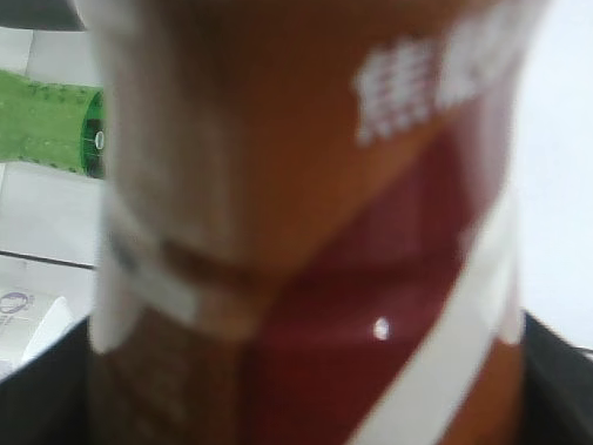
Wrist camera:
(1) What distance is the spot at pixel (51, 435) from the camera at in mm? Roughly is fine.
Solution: 69 mm
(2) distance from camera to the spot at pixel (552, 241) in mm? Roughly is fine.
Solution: 510 mm
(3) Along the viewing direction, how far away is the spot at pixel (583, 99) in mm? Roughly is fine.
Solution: 487 mm
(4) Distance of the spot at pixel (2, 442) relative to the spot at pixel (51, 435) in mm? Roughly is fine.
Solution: 5 mm
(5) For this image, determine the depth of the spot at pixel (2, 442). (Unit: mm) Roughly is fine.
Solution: 66 mm
